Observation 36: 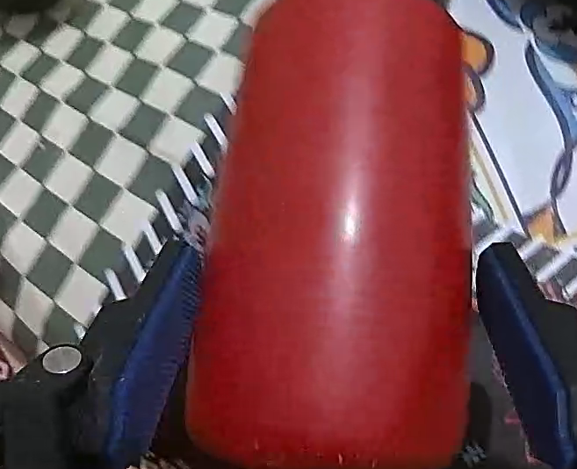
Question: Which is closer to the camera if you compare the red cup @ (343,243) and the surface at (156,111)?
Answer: red cup @ (343,243)

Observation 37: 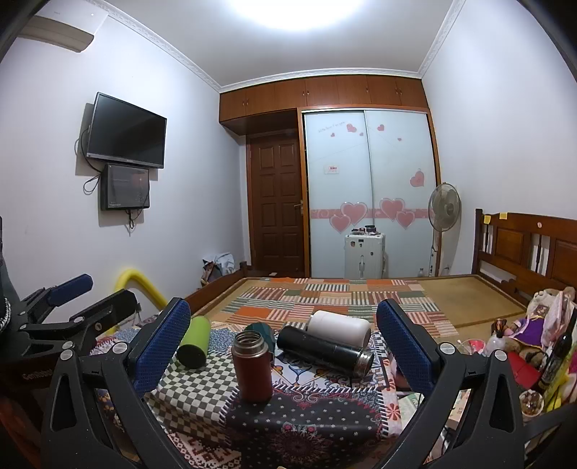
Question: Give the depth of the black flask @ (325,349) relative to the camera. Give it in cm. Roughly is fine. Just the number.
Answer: 39

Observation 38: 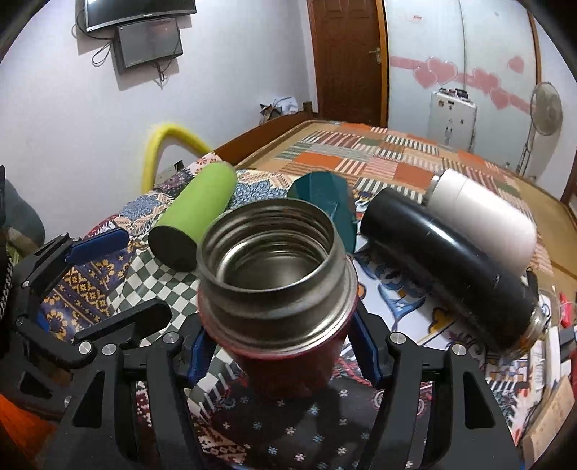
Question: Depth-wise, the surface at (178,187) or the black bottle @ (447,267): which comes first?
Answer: black bottle @ (447,267)

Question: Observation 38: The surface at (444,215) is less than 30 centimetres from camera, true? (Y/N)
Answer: Y

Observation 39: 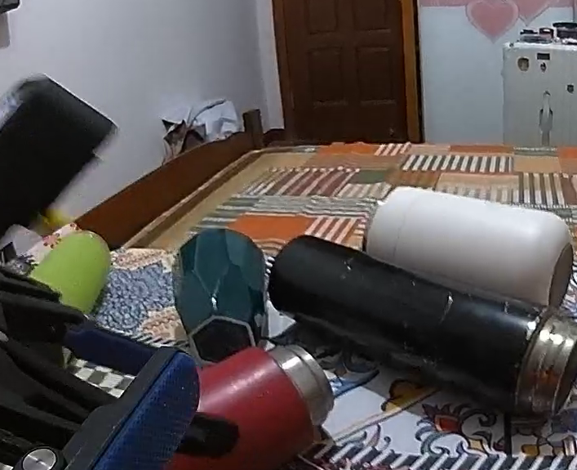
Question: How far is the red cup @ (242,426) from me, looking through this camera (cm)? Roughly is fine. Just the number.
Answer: 22

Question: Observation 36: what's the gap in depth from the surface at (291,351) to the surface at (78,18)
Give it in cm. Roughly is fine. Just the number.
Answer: 10

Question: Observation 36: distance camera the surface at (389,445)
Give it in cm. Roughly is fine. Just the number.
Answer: 9

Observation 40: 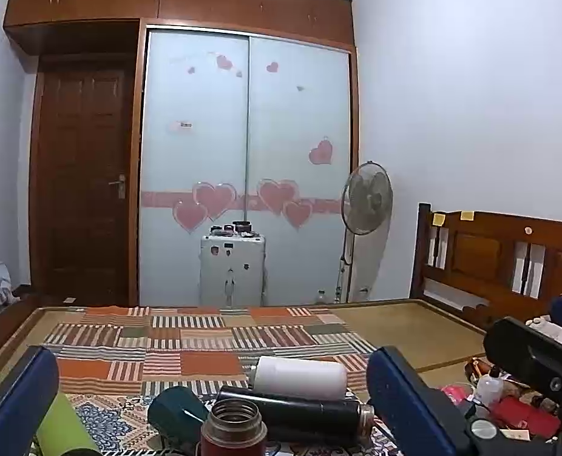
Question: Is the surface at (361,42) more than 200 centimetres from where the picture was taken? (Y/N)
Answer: Y

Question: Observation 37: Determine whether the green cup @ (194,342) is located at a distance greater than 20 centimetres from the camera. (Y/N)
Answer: Y

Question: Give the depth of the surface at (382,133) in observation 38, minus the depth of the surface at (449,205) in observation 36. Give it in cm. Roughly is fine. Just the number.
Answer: 91

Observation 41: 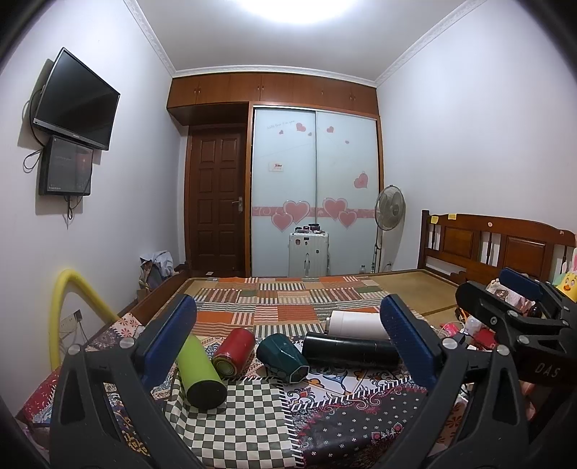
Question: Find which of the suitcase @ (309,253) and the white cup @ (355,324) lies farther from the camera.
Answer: suitcase

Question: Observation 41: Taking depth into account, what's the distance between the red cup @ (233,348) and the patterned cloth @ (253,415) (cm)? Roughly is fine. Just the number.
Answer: 14

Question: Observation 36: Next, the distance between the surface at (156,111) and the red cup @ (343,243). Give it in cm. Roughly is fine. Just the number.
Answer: 11

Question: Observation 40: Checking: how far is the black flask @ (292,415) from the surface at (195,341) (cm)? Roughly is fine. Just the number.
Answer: 87

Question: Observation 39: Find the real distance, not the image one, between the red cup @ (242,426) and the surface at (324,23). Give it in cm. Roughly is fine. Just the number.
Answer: 287

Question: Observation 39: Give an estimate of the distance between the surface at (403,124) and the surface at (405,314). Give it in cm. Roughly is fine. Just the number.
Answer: 270

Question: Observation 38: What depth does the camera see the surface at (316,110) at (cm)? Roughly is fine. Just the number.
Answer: 254

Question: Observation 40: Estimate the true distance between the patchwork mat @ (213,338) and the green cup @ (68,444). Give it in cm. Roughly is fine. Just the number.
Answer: 99

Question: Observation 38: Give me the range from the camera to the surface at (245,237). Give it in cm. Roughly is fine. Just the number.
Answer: 9

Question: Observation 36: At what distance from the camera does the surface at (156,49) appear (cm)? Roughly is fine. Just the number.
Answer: 19

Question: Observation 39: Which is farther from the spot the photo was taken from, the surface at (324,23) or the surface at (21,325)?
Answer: surface at (324,23)

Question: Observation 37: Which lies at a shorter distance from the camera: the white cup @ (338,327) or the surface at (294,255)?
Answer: white cup @ (338,327)

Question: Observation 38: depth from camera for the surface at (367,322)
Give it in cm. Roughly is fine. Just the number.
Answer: 8

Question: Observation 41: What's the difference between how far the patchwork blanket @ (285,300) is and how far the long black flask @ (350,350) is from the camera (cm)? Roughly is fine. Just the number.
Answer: 82

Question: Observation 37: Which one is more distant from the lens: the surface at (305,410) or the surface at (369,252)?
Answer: surface at (369,252)

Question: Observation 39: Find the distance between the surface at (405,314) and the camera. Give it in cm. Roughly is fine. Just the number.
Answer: 27

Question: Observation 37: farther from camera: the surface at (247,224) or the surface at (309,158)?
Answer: surface at (247,224)

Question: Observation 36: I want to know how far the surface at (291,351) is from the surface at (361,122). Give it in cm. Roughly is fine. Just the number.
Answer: 5

